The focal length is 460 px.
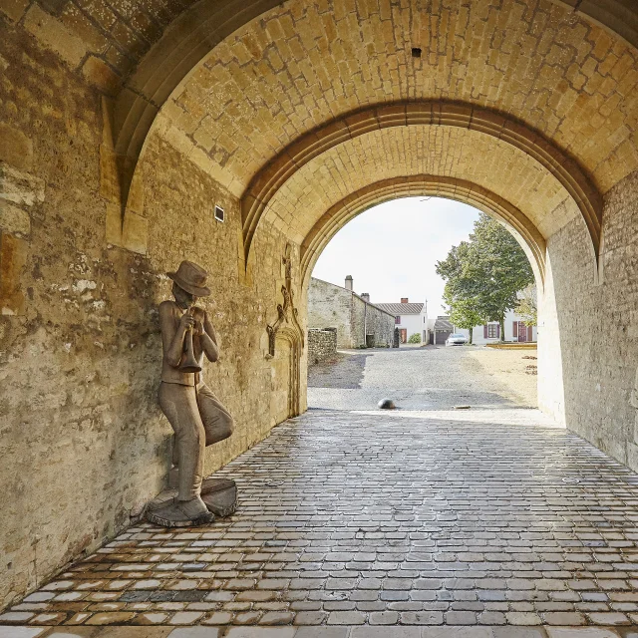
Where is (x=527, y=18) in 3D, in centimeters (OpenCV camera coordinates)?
(190, -273, 420)

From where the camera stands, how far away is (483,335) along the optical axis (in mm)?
41156

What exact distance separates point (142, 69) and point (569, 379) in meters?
7.60

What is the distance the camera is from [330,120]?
6.32 m

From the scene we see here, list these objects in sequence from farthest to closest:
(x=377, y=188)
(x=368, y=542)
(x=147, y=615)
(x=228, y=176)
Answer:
(x=377, y=188), (x=228, y=176), (x=368, y=542), (x=147, y=615)

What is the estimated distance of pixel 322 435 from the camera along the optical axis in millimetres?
7289

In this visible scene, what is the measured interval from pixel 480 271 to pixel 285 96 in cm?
2364

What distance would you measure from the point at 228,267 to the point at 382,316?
82.1 feet

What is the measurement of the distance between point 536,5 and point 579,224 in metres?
3.84

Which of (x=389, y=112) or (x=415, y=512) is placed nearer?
(x=415, y=512)

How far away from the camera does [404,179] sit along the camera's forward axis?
908cm

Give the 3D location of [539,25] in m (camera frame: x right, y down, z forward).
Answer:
(2.03, -2.69, 4.25)

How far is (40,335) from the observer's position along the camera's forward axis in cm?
291

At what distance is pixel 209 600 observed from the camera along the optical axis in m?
2.68

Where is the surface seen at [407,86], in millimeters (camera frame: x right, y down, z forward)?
(1110, -2929, 5828)

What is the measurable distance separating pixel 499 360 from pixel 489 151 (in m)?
12.2

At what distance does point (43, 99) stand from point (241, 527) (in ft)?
11.1

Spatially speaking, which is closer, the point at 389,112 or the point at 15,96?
the point at 15,96

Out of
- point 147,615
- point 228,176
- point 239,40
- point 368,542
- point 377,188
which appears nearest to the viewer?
point 147,615

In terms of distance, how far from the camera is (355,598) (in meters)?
2.71

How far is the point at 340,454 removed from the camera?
6.08m

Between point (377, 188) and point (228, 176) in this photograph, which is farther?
point (377, 188)

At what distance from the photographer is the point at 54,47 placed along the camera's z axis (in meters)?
3.06
